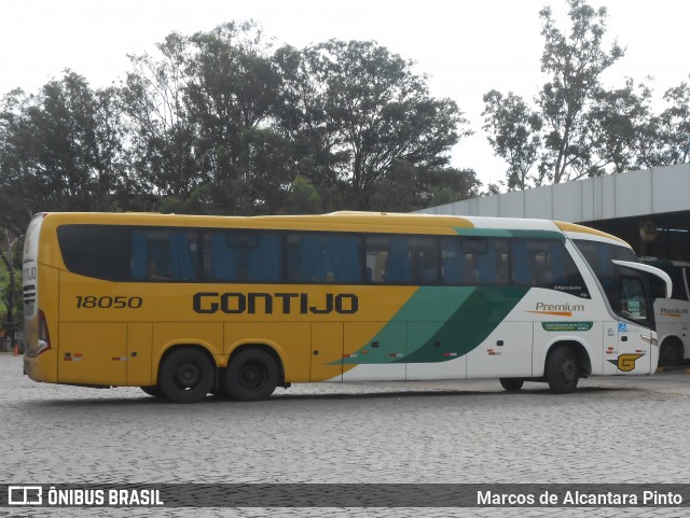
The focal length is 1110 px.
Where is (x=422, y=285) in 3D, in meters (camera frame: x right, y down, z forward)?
(1.38, 0.48, 20.03)

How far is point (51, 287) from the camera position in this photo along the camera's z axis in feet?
57.7

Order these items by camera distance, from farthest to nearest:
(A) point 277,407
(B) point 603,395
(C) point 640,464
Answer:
1. (B) point 603,395
2. (A) point 277,407
3. (C) point 640,464

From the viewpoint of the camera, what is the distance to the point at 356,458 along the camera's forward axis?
11281 millimetres

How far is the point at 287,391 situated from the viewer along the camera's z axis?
22.5 metres

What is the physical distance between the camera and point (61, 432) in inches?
546

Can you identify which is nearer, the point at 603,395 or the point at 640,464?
the point at 640,464

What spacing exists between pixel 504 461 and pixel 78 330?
8.90m

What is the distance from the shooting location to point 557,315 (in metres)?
21.1

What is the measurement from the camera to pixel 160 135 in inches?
2598

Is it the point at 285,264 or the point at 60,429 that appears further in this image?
the point at 285,264

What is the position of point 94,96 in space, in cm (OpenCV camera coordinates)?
(-1495, -971, 6650)

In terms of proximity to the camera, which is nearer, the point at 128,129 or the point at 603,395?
the point at 603,395

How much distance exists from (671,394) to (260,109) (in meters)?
48.6

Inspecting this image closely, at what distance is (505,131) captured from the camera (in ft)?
216

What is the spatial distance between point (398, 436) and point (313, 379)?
5.94m

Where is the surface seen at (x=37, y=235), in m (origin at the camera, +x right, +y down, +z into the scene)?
(-4.92, -0.38, 17.81)

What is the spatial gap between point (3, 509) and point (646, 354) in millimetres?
15936

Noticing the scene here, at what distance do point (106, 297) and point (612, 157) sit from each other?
5098cm

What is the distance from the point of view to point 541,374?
20906mm

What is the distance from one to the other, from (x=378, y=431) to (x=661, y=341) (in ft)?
63.1

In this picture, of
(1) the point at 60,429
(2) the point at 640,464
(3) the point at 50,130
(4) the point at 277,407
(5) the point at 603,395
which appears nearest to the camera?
(2) the point at 640,464

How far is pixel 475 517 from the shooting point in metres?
8.08
